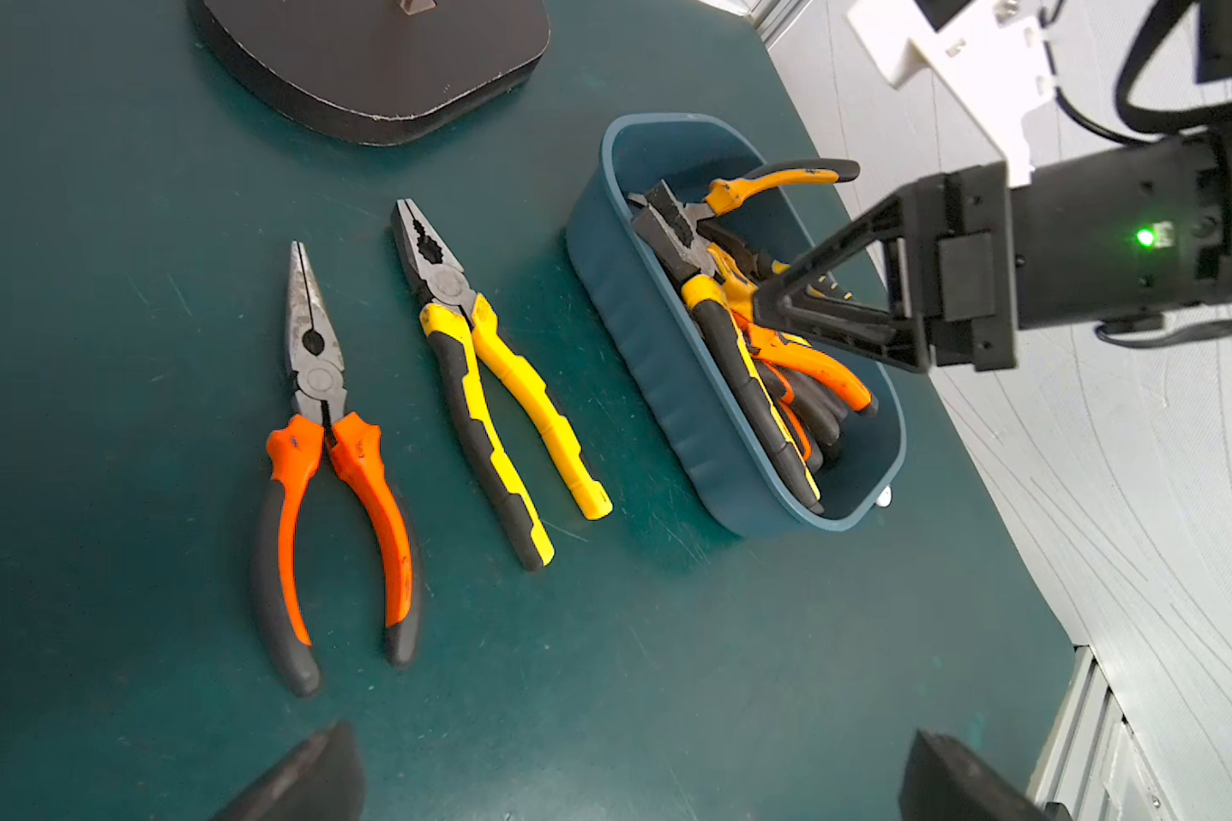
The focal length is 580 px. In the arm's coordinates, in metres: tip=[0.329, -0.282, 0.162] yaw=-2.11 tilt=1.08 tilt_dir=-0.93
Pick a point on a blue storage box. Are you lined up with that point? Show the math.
Blue storage box: at (621, 281)
Spot straight below the gripper: (386, 767)
Offset right in the picture ≈ 0.070 m
Offset up in the picture ≈ 0.216 m
Picture right, in the arm's axes = (cos(yaw), sin(yaw)) = (cos(-2.11), sin(-2.11)) = (-0.513, -0.858)
Picture up, in the arm's axes = (-sin(yaw), cos(yaw)) = (0.858, -0.513)
Move = offset right × picture right + offset up × picture up = 0.070 × (-0.513, -0.858) + 0.216 × (0.858, -0.513) = (0.149, -0.171) m
Target = tip + move = (0.329, -0.282) + (0.149, -0.171) = (0.478, -0.453) m
Distance to move = √(0.149² + (-0.171)²) = 0.227 m
Lined up (within 0.02 m)? 0.227 ≥ 0.02, so no
